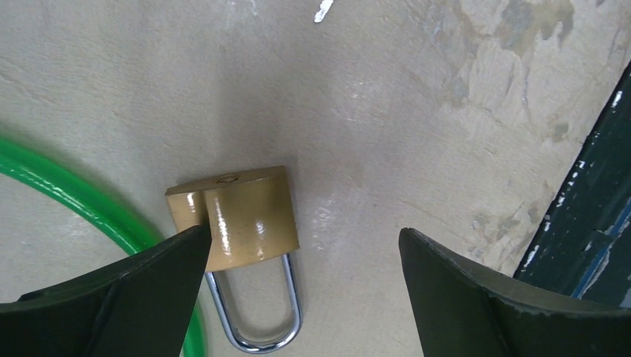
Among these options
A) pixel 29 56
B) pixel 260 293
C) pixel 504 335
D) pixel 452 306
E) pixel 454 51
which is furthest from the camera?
pixel 260 293

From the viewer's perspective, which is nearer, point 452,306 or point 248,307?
point 452,306

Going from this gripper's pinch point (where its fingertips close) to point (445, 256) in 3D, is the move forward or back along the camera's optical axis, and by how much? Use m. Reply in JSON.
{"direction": "back", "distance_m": 0.045}

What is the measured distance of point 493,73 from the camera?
17.5 cm

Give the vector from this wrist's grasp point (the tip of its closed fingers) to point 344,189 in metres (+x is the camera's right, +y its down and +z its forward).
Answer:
(0.021, -0.020, 0.030)

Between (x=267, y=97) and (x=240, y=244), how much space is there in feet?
0.235

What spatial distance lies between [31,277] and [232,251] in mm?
100

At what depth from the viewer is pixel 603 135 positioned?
0.668 ft

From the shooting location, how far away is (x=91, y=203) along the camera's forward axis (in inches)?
5.67

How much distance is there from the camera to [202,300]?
181 mm

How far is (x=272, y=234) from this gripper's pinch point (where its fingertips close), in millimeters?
19

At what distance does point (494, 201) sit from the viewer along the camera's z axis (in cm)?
20.6

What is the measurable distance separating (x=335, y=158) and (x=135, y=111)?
0.097 metres

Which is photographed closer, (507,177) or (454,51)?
(454,51)

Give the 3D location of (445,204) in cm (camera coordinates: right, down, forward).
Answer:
(7.7, 1.4, 19.8)

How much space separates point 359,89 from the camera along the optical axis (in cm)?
16.1

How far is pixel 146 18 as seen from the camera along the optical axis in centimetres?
13.1

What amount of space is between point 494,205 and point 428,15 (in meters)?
0.125

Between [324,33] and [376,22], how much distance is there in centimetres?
2.6

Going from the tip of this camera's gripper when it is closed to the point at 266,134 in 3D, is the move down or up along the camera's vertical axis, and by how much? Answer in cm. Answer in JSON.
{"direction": "up", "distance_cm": 4.7}

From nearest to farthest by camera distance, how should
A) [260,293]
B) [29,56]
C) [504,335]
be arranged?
1. [504,335]
2. [29,56]
3. [260,293]

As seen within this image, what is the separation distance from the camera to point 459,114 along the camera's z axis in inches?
7.03

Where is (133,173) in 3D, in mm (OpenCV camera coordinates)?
(-88, -4, 150)

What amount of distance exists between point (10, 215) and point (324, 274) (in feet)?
0.515

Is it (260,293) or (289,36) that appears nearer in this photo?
(289,36)

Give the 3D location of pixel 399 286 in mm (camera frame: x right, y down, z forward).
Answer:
(52, 70, 212)

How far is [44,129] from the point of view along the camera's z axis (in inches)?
5.34
